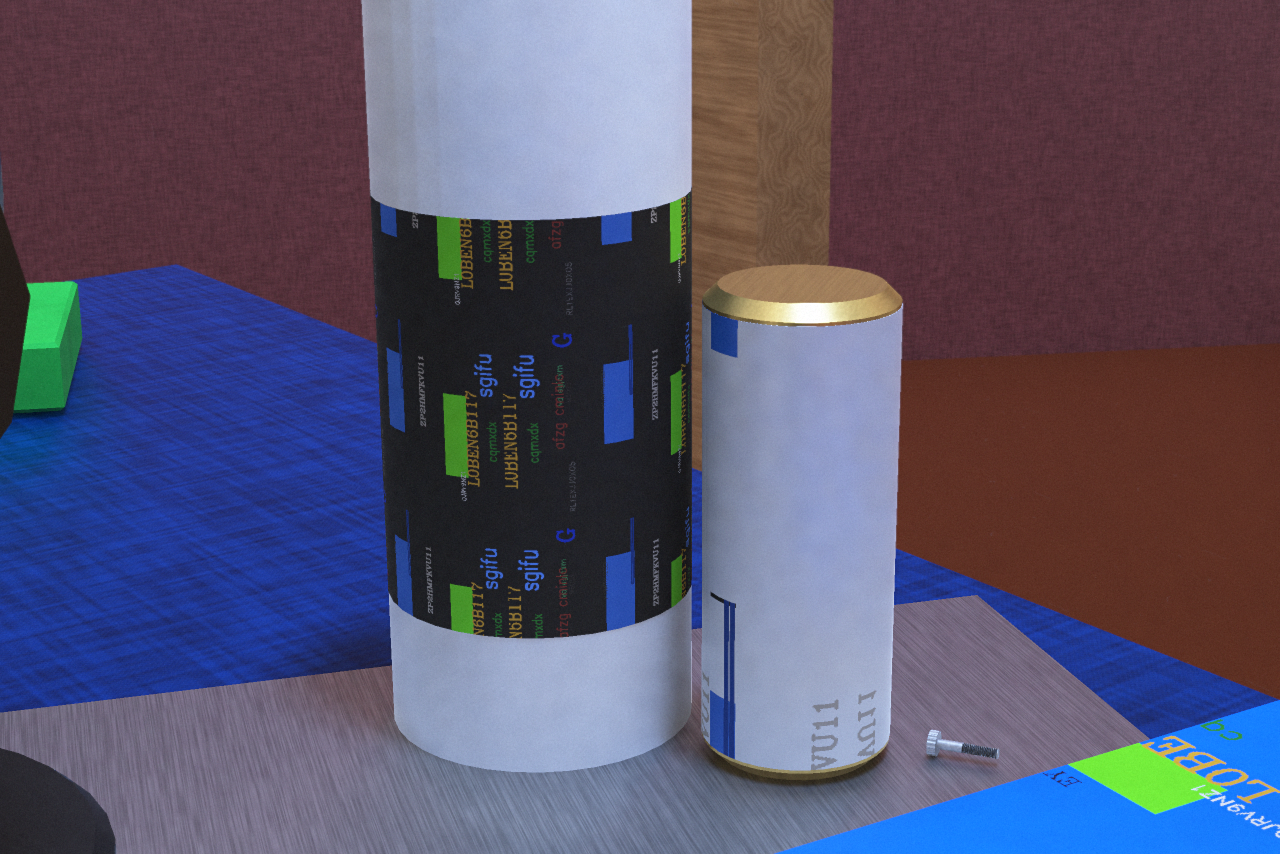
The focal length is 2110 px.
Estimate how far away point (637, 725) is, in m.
0.591
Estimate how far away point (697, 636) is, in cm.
67.5
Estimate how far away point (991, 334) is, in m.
3.300
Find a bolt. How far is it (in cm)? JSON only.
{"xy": [956, 746], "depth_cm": 58.7}
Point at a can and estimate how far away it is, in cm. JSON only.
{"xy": [799, 517], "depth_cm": 55.1}
